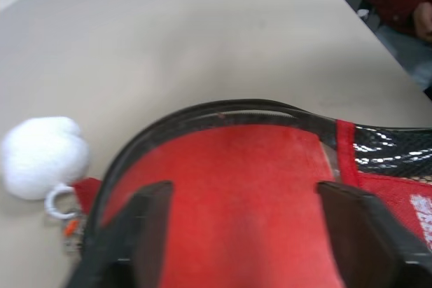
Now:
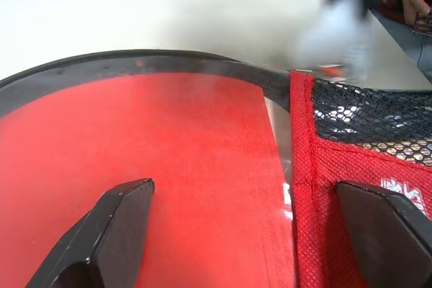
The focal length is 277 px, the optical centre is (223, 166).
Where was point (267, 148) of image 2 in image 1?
hidden
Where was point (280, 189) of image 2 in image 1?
hidden
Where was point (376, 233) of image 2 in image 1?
on the gripper
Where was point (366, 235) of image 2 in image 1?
on the gripper
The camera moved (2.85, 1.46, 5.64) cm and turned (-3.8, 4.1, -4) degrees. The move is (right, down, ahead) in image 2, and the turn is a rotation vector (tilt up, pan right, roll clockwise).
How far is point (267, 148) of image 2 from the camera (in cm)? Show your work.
Match in image 1: hidden, so can't triangulate
Depth by eye ≈ 12.2 cm
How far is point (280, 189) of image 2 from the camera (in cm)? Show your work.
Match in image 1: hidden, so can't triangulate
Depth by eye ≈ 10.9 cm
